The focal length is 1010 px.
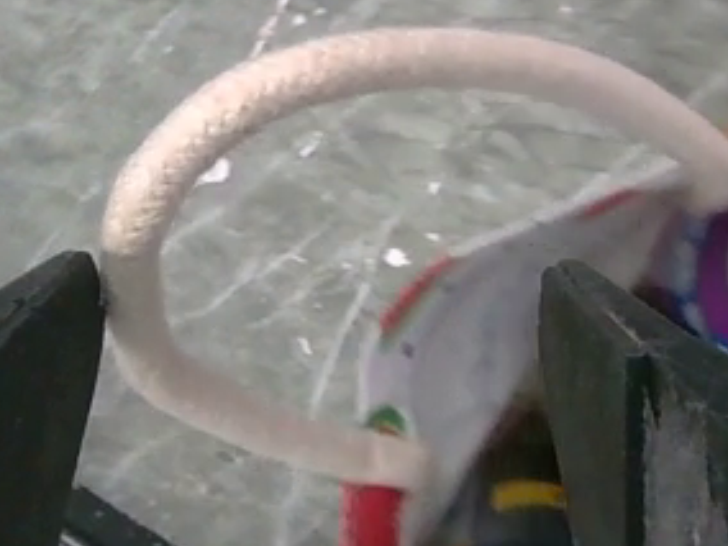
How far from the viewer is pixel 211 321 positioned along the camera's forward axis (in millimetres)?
381

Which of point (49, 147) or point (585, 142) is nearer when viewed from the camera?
point (585, 142)

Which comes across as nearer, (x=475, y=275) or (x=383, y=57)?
(x=383, y=57)

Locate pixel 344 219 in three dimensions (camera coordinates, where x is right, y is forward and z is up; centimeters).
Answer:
(-0.7, 37.2, 2.0)

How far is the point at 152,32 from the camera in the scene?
382mm

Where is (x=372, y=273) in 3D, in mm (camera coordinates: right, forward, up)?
(3, 370, 1)

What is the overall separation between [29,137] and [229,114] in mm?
278

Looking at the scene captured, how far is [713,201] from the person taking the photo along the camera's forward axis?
219mm

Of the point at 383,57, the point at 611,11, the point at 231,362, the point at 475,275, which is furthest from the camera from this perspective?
the point at 231,362

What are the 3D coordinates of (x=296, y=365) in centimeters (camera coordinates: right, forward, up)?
(-2.5, 37.6, -3.3)

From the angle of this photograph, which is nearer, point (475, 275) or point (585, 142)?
point (475, 275)

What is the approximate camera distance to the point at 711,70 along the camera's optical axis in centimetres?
35.0

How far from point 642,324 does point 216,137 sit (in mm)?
63

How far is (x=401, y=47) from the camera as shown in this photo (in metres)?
0.141

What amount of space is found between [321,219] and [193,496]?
0.113 metres

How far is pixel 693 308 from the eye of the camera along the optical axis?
0.256 m

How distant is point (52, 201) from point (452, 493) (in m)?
0.207

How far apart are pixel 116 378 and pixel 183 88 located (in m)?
0.113

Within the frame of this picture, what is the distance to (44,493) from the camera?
0.126m

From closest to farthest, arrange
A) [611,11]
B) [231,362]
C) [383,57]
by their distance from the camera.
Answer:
1. [383,57]
2. [611,11]
3. [231,362]

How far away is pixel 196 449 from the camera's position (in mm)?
383

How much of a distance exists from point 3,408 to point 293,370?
0.877 ft

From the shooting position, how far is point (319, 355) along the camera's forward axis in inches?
14.73
